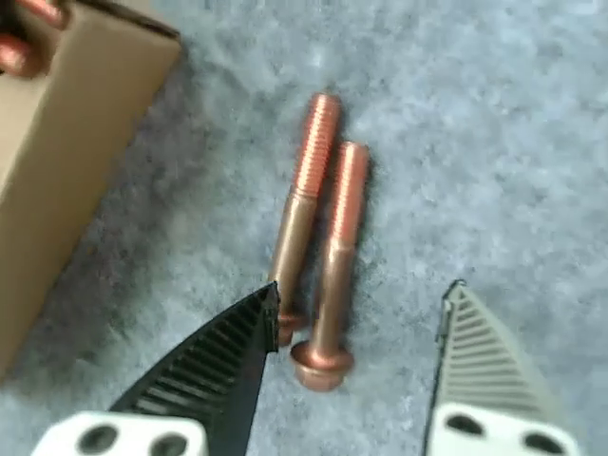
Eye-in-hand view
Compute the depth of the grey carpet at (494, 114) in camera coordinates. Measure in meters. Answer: Depth: 0.119 m.
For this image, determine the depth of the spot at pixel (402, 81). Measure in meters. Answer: Roughly 0.120 m.
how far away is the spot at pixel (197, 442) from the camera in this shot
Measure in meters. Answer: Depth: 0.071 m.
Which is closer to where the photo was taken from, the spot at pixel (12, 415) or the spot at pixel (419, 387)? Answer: I'd say the spot at pixel (419, 387).
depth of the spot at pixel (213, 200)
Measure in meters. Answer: The camera is 0.135 m from the spot at pixel (213, 200).
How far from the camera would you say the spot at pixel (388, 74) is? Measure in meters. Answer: I'd say 0.120 m.
